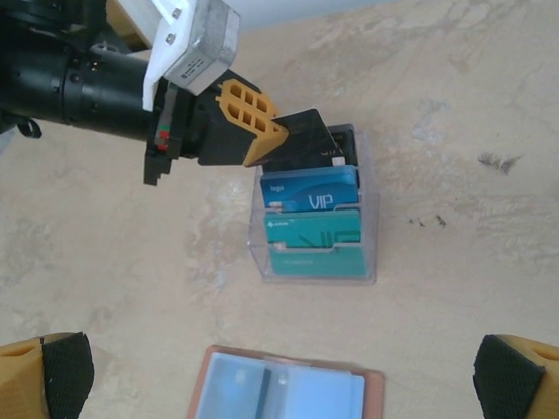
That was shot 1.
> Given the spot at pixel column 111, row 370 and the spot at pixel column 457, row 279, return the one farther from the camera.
spot at pixel column 111, row 370
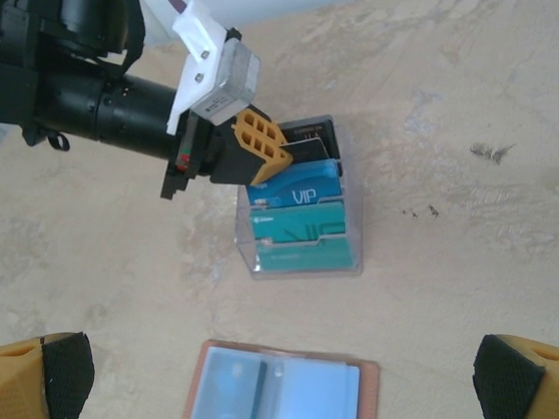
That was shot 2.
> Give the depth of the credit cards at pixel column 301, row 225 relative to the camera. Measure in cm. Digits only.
33.6
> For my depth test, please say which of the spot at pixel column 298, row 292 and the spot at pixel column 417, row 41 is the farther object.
spot at pixel column 417, row 41
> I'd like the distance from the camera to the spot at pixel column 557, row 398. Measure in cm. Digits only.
6.7
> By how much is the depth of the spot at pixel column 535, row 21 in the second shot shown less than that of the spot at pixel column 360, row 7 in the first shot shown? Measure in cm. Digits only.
13.4
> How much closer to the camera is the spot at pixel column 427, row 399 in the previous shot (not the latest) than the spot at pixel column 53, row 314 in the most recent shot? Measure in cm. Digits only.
17.6
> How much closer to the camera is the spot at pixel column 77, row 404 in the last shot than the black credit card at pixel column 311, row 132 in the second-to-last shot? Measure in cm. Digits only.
22.6
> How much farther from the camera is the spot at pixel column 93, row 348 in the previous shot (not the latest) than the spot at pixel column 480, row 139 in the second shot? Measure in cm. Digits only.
5.5
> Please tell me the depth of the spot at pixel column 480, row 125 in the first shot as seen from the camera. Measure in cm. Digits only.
37.7
